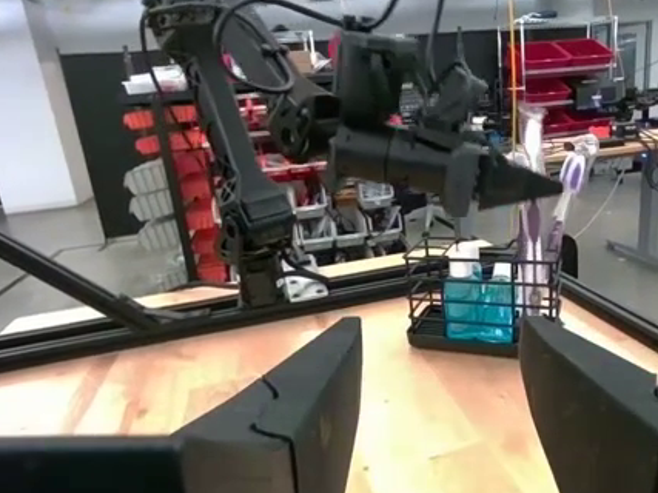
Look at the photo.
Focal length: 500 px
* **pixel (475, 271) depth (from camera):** 0.5 meters.
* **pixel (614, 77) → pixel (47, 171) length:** 5.9 meters.
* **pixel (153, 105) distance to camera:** 2.5 meters.
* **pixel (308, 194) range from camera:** 2.4 meters.
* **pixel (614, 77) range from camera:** 5.0 meters.
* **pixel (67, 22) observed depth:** 4.8 meters.
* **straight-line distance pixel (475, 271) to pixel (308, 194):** 1.9 meters.
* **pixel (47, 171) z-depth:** 5.1 meters.
